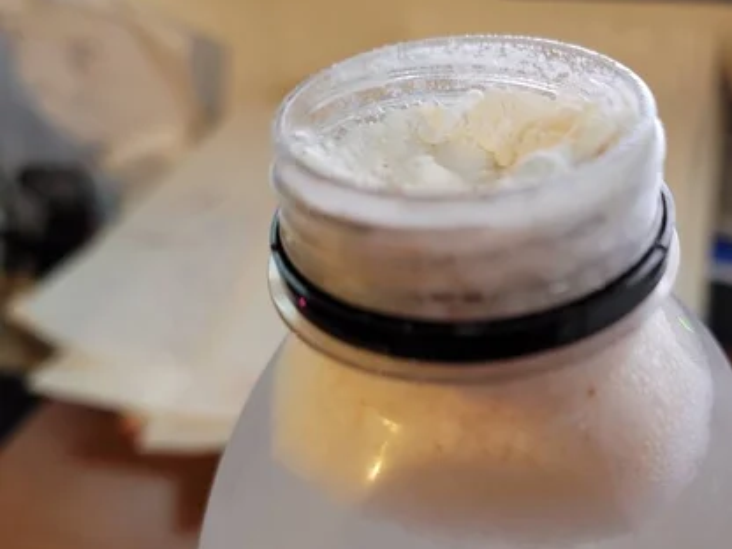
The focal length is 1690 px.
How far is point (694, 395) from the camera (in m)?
0.191
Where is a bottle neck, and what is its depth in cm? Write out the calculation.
Location: (474, 368)
Edge pixels: (294, 336), (667, 298)
Apparent size = √((667 - 294)² + (336 - 298)²) = 375 px
True size ≈ 3.7 cm
Depth = focal length × true size / apparent size = 1690 × 3.7 / 375 = 16.7 cm
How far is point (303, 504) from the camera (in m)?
0.182
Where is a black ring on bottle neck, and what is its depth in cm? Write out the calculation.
Location: (479, 331)
Edge pixels: (303, 317), (648, 296)
Apparent size = √((648 - 303)² + (317 - 296)²) = 346 px
True size ≈ 3.4 cm
Depth = focal length × true size / apparent size = 1690 × 3.4 / 346 = 16.6 cm
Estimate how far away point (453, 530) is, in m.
0.176
